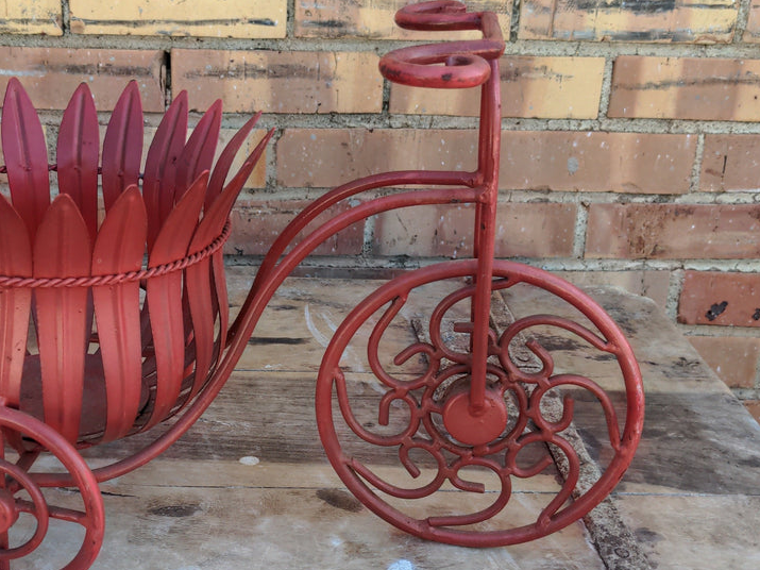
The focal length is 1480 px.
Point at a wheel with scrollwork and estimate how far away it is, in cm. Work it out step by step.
Pixel: (494, 436)
Opposite edges: (316, 398), (641, 414)
Size in pixels = sqrt((641 - 316)**2 + (414 - 398)**2) = 325 px
Physical size ~ 19.6 cm
Depth = focal length * physical size / size in pixels = 1480 * 19.6 / 325 = 89.3 cm
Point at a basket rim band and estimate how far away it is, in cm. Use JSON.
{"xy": [43, 280], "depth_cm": 78.2}
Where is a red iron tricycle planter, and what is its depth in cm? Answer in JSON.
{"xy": [167, 321], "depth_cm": 83.1}
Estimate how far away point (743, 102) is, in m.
1.154
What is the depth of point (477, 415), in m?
0.870
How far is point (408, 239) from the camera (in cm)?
120.9
